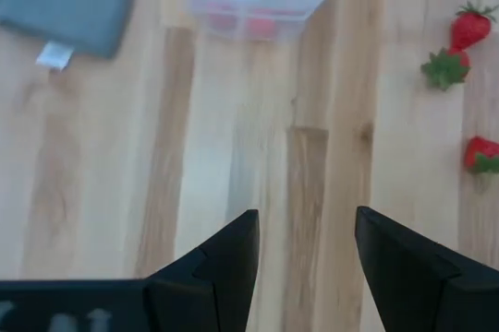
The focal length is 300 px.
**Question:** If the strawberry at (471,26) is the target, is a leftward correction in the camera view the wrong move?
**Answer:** Yes.

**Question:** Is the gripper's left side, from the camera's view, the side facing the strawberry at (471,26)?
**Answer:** No.

